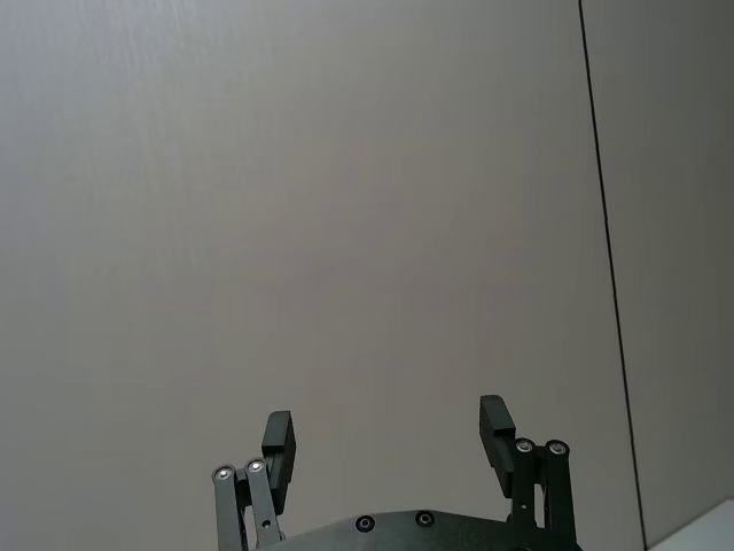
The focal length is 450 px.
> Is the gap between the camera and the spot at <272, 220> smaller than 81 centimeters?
Yes
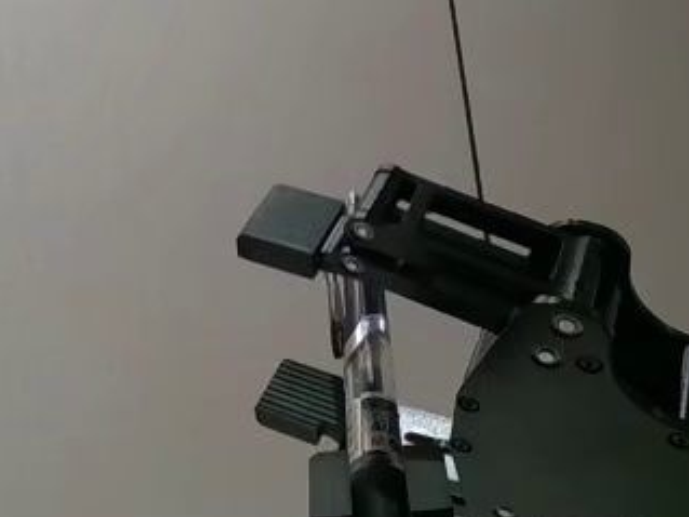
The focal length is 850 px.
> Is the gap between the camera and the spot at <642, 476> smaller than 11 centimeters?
No
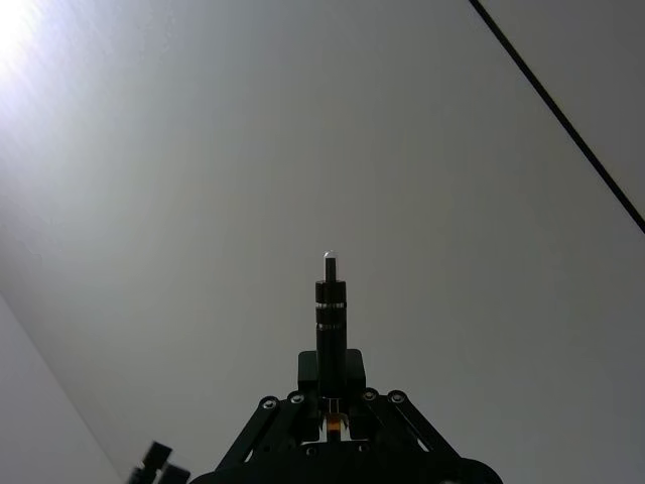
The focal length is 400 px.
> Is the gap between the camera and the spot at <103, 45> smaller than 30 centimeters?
No
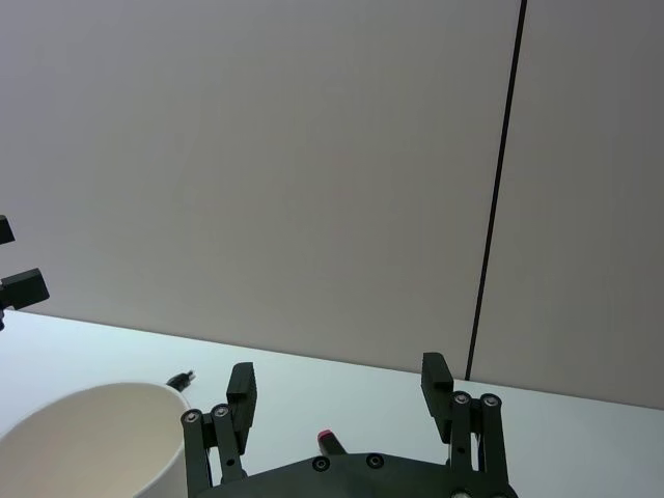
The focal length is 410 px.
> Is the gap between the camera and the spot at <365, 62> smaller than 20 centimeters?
No
